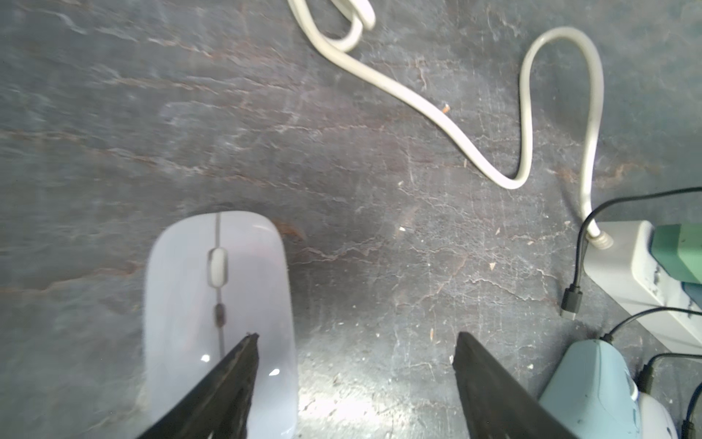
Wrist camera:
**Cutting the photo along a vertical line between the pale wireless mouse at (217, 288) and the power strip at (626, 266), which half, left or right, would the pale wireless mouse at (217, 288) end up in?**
left

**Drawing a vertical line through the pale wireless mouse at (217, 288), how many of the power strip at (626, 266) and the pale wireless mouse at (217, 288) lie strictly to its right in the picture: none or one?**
one

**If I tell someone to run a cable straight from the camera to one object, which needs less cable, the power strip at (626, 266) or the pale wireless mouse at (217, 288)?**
the pale wireless mouse

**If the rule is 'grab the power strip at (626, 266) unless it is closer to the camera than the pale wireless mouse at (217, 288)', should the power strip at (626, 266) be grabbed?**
yes

